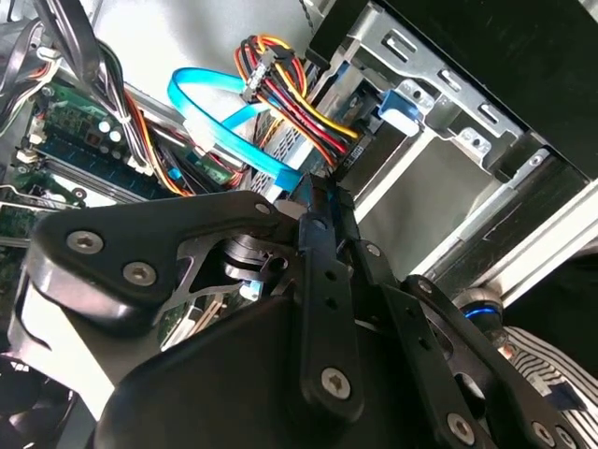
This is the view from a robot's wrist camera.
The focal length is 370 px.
The camera depth at the point at x=163, y=246 is 80 millimetres.
Along the camera's viewing axis, the point at x=327, y=122 is 150 millimetres out.
Between the point at x=451, y=166 and the point at x=209, y=216, the one more in the foreground is the point at x=209, y=216.
In this image, the depth of the point at x=306, y=211 is roughly 126 millimetres.
